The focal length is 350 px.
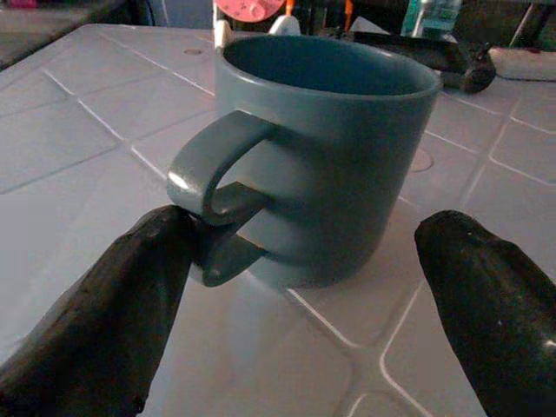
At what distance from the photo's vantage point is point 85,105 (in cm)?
27.5

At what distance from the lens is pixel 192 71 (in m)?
0.354

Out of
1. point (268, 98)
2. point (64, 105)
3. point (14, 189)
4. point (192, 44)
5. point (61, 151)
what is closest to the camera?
point (268, 98)

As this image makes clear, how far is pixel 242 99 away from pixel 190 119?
173 mm

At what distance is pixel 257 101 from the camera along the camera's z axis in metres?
0.101

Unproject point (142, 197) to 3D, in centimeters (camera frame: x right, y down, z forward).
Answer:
(-7.1, -0.3, 18.5)

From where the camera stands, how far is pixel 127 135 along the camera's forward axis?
23.8 centimetres

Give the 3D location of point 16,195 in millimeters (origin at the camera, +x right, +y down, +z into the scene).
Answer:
(-135, -4, 182)

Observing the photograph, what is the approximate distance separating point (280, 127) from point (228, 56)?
47 millimetres

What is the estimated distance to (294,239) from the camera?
12.4cm

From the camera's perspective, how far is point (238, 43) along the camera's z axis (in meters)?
0.135

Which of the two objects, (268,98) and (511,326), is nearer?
(511,326)

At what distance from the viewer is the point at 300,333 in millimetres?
127

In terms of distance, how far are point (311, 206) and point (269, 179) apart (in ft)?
0.054

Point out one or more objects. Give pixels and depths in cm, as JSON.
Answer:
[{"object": "blue mug", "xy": [338, 156], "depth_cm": 10.4}]

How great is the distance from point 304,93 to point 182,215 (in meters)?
0.045

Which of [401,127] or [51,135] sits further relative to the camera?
[51,135]

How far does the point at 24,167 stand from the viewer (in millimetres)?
203
